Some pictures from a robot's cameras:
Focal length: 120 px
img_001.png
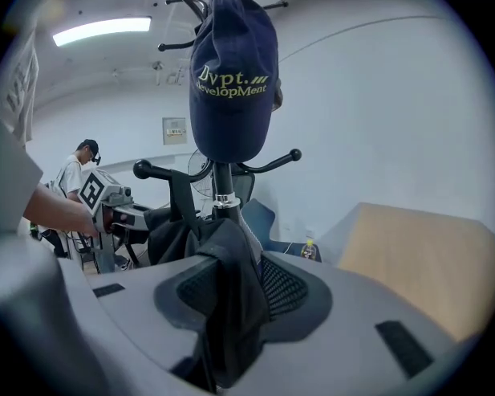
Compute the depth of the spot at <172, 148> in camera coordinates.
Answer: 79.9 in
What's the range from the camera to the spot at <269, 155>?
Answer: 50.6 in
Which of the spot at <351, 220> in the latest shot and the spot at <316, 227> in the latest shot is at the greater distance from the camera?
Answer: the spot at <316, 227> in the latest shot
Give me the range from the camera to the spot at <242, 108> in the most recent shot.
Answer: 4.9 in
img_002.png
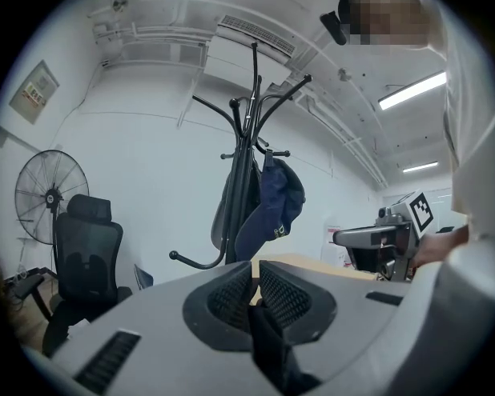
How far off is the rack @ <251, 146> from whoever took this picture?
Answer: 12.0 in
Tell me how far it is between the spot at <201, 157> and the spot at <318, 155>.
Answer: 83.5 in
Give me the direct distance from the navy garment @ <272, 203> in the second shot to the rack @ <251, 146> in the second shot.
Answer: 6.4 in
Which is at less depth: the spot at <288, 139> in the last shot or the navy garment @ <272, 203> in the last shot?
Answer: the navy garment @ <272, 203> in the last shot
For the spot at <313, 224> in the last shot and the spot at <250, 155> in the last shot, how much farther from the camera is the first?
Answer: 57.1 in
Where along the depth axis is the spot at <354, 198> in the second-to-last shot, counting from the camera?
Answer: 28.6 in
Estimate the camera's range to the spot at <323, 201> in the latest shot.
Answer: 76.1 in
